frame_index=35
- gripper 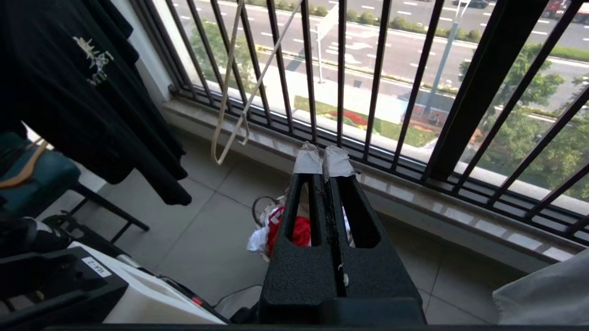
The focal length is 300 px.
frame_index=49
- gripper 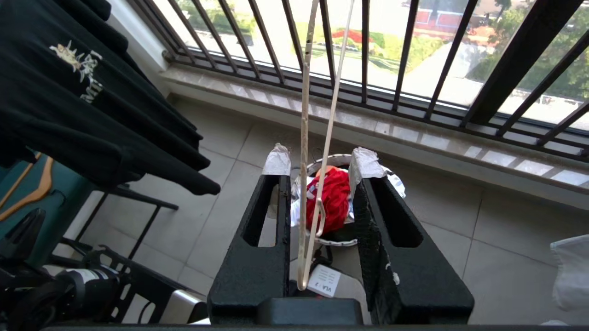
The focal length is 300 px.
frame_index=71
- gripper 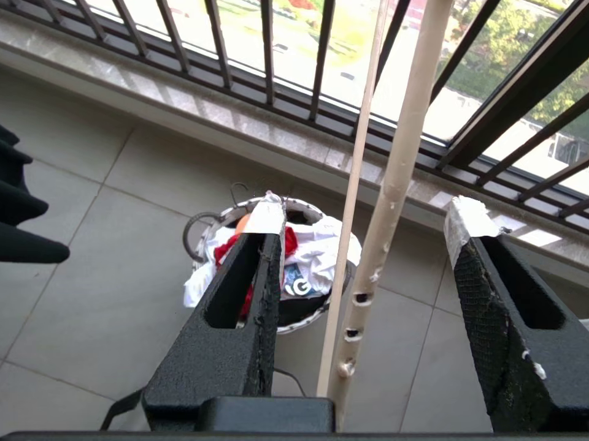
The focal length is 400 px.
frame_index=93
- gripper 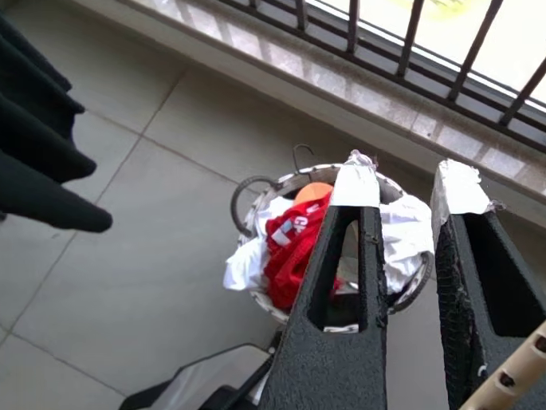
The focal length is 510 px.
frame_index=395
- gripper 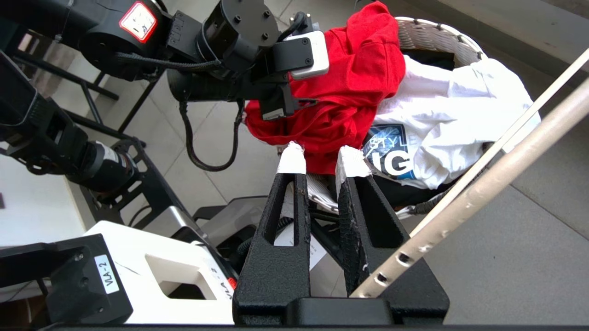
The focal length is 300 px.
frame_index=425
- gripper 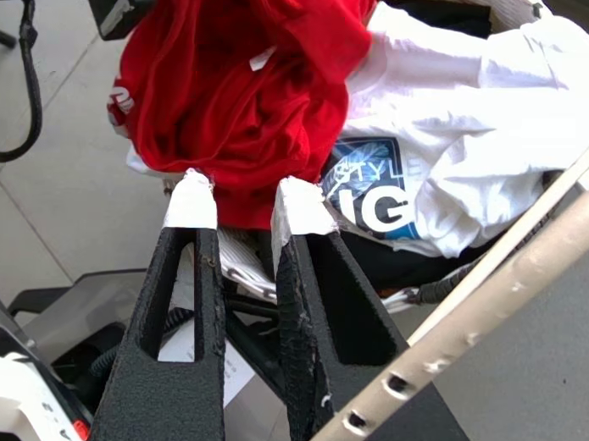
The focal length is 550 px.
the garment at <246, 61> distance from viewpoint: 45.3 cm.
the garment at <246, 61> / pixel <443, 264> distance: 23.0 cm.
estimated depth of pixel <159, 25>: 40.8 cm.
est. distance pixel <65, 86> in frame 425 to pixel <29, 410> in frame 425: 78.8 cm.
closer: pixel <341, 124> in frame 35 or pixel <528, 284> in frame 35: Pixel <528, 284> in frame 35.
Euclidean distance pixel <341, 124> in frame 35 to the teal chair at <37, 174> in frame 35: 117.0 cm.
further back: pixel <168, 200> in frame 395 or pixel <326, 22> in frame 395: Pixel <326, 22> in frame 395.
